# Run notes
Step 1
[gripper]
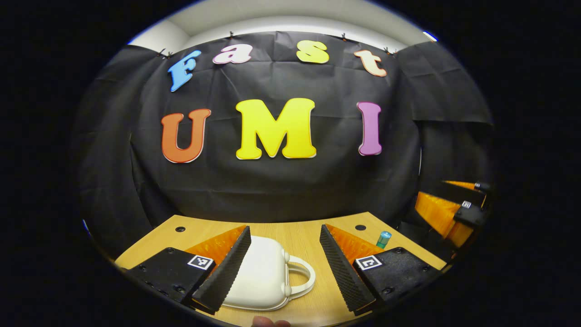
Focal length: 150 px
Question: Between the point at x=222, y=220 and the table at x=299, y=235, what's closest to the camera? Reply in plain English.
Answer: The table at x=299, y=235, by the look of it.

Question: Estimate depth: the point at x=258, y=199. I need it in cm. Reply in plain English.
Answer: I'd estimate 60.7 centimeters.

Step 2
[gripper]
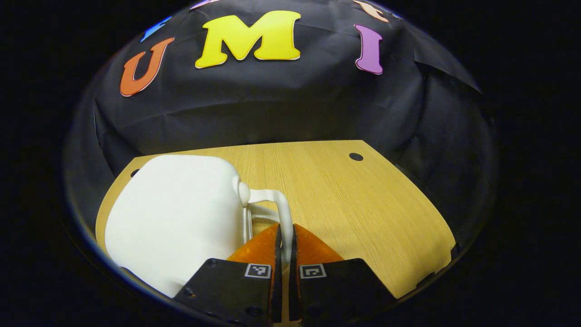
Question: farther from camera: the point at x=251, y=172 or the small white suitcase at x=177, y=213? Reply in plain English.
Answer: Looks like the point at x=251, y=172.

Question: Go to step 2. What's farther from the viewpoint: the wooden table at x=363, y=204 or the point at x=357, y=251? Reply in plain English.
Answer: The wooden table at x=363, y=204 is deeper.

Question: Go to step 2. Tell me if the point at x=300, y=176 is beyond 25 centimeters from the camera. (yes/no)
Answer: yes

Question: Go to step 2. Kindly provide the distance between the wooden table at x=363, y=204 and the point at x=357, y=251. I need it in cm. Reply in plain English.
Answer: About 12.8 centimeters apart.

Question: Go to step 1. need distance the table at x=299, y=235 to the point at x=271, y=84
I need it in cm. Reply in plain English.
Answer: That's roughly 75.2 centimeters.

